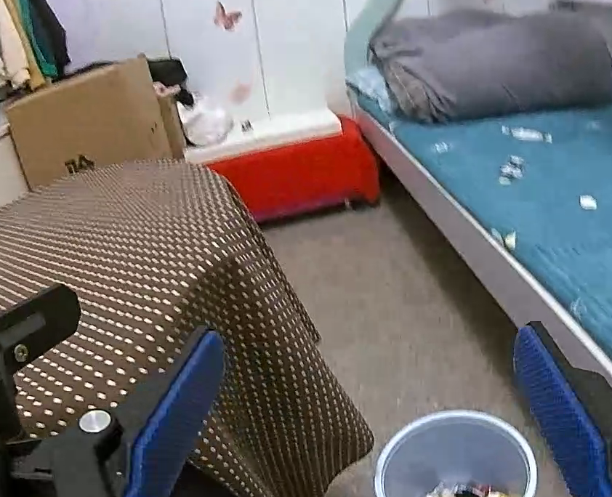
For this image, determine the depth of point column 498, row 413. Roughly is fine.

93 centimetres

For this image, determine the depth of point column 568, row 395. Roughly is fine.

8 centimetres

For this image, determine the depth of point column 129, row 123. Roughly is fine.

124 centimetres

